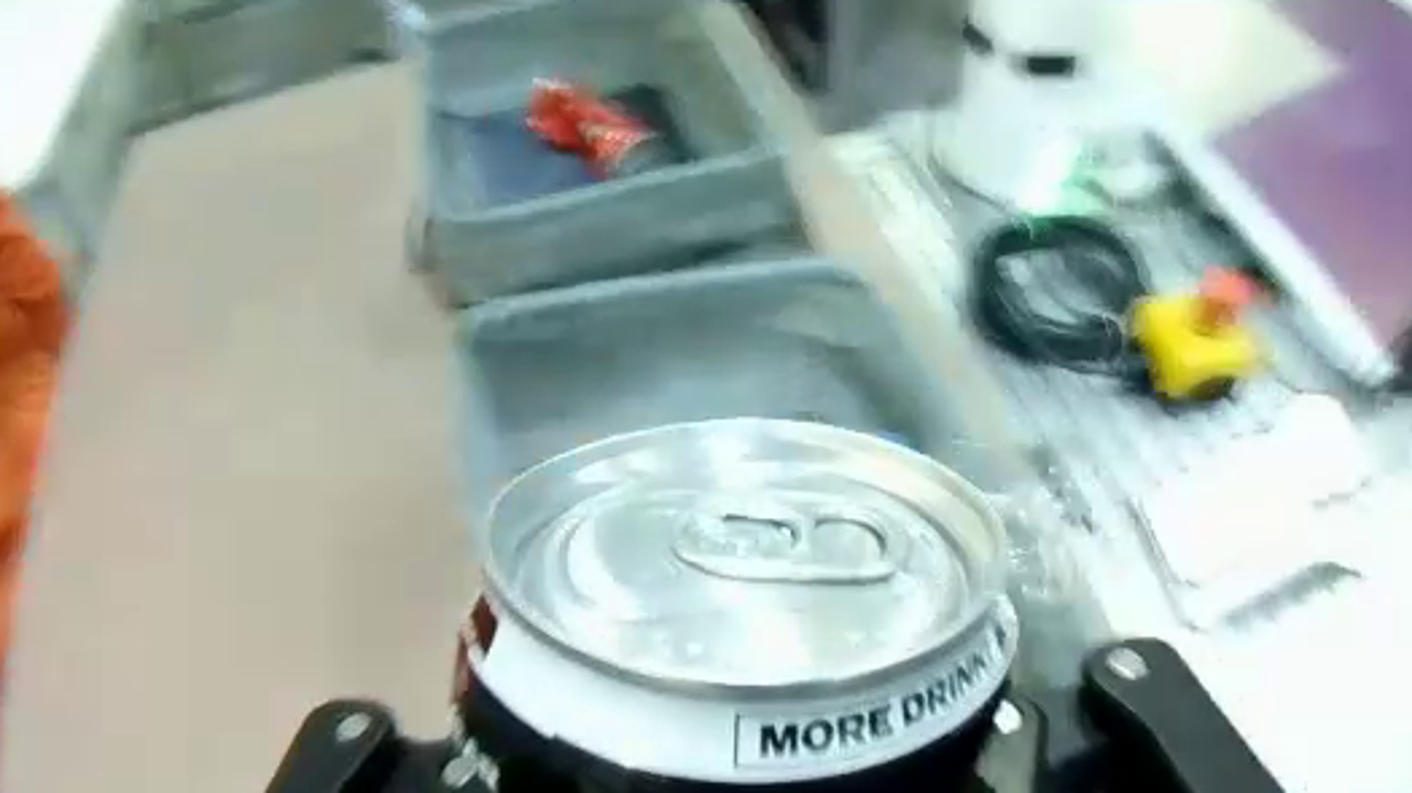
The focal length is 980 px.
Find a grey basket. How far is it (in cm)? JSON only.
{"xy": [754, 340], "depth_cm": 52.9}
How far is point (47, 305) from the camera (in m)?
0.737
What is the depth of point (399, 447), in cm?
54.3
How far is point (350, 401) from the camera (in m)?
0.568
